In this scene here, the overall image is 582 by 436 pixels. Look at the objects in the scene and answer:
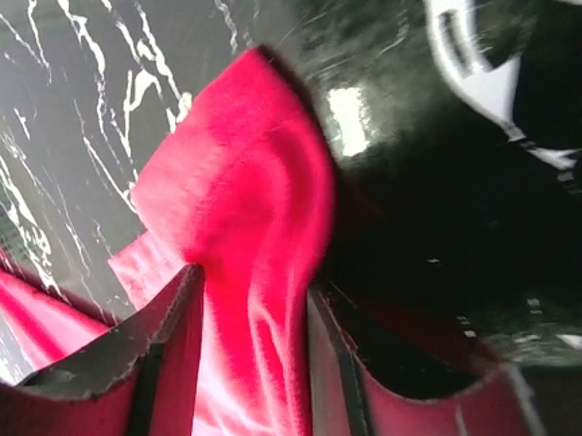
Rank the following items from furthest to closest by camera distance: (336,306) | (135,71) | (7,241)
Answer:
(7,241) → (135,71) → (336,306)

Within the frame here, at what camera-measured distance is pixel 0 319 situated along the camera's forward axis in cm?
60.8

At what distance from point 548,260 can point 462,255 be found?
0.02 m

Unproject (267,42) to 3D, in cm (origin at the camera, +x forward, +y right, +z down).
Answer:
(12.0, -0.6, -4.0)

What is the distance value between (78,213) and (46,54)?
85 millimetres

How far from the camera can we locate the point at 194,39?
0.445 ft

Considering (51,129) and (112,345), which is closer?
(112,345)

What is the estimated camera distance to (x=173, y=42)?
142 mm

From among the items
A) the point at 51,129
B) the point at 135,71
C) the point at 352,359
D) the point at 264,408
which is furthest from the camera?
the point at 51,129

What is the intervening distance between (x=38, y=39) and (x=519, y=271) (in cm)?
18.5

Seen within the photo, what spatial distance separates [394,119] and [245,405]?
0.406 ft

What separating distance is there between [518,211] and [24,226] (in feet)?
1.06

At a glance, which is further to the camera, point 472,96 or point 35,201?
point 35,201

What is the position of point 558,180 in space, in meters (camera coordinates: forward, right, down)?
(0.092, 0.045, -0.006)

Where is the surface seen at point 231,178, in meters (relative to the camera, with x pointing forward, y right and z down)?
(0.135, -0.016, -0.010)

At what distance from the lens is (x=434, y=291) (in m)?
0.12

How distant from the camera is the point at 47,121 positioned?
22.7cm

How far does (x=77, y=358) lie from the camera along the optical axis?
0.272 ft

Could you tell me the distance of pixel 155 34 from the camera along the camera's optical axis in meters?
0.14

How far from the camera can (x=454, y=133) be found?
0.330ft

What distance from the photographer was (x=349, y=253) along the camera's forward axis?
0.14m

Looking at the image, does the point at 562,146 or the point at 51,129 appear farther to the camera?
the point at 51,129

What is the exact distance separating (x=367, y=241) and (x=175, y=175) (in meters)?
0.06
